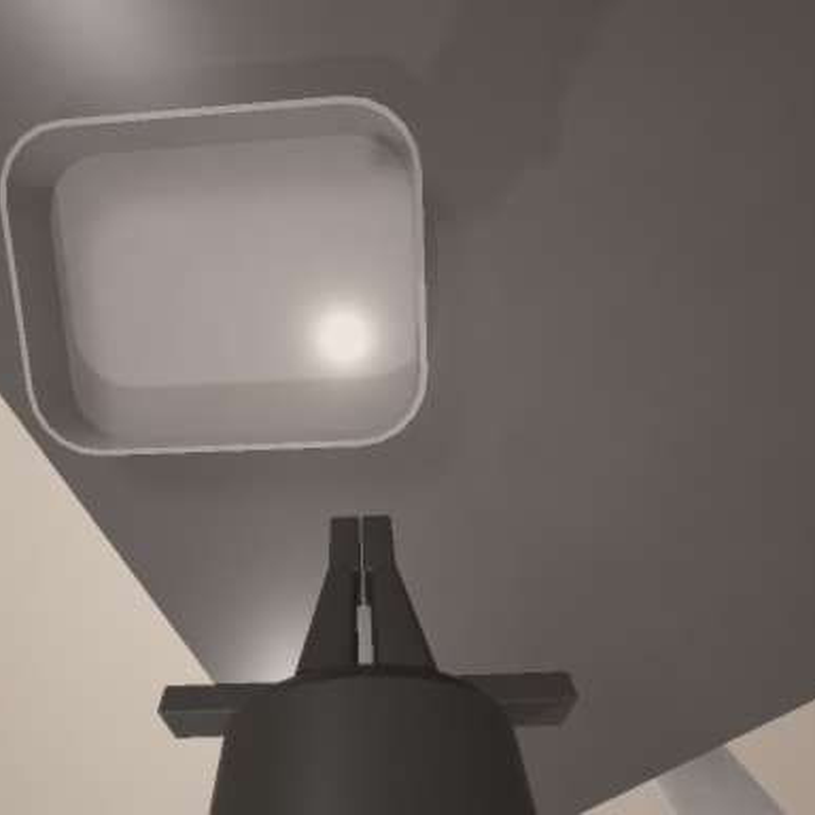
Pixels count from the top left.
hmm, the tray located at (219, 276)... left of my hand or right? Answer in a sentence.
With respect to the fingers, the tray located at (219, 276) is located on the left.
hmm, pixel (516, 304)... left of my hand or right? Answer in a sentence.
With respect to the fingers, pixel (516, 304) is located on the right.
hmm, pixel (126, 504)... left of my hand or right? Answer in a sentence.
With respect to the fingers, pixel (126, 504) is located on the left.
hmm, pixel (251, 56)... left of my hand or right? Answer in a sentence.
With respect to the fingers, pixel (251, 56) is located on the left.
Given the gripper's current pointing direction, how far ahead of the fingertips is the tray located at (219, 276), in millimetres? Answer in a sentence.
Projected onto the approach axis, the distance from the fingertips to the tray located at (219, 276) comes to 173mm.
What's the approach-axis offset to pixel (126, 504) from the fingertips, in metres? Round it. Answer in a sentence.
The fingertips would come level with pixel (126, 504) after a forward move of 0.11m.
